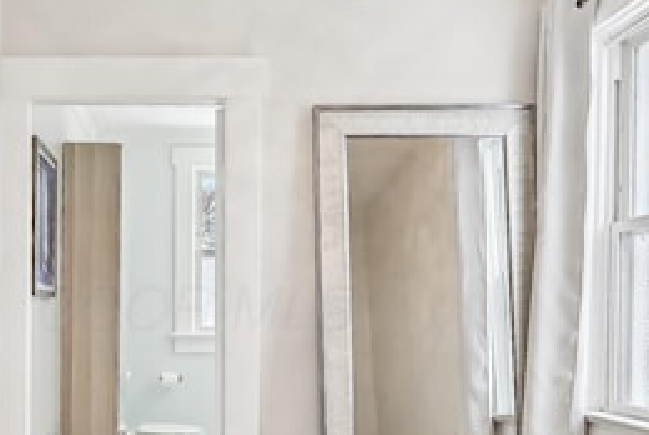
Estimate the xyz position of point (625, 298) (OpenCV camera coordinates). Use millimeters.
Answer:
(992, 288, 2927)

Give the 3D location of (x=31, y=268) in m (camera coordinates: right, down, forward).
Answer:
(-1.12, 0.19, 2.97)

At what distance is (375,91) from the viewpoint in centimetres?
318

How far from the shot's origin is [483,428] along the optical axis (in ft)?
10.1

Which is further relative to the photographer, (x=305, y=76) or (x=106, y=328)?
(x=106, y=328)

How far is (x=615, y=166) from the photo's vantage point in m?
2.99

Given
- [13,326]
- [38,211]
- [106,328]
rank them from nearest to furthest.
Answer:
[13,326] → [38,211] → [106,328]

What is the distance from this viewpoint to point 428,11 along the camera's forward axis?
3.23m

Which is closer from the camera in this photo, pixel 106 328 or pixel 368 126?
pixel 368 126

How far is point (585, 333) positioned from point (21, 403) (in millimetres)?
2018

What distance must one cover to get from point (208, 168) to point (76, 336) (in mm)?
1639

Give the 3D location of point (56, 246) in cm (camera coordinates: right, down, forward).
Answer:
(-146, 15, 426)

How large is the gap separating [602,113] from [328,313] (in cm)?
116

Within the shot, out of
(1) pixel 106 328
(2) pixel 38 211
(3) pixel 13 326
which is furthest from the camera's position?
(1) pixel 106 328

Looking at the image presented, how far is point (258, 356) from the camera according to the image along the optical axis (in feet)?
9.79

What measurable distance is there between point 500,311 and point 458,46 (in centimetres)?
100

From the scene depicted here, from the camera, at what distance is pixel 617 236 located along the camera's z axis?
9.67ft

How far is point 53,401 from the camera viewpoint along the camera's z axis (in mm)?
4270

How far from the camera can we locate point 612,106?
3.04 meters

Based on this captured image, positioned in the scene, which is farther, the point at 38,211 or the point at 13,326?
the point at 38,211

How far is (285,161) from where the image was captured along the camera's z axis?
3.11 m

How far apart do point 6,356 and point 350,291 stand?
1297mm

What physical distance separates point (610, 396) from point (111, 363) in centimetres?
286
